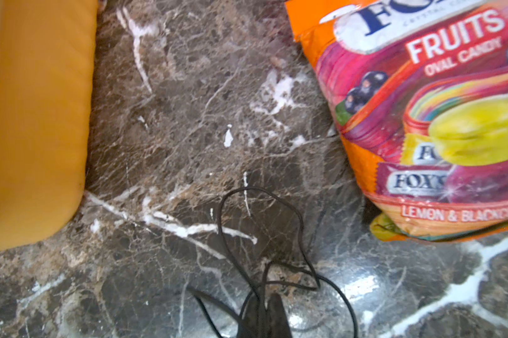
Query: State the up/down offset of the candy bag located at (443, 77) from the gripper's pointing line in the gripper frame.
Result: up: 3.4 in
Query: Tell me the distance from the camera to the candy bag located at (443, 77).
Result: 4.1 in
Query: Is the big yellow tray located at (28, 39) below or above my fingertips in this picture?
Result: above
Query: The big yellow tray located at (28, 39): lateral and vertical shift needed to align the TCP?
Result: left: 4.8 in, up: 4.0 in
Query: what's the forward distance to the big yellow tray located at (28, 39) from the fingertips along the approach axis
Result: 2.8 in
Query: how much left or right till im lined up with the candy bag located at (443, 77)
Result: right: 3.5 in
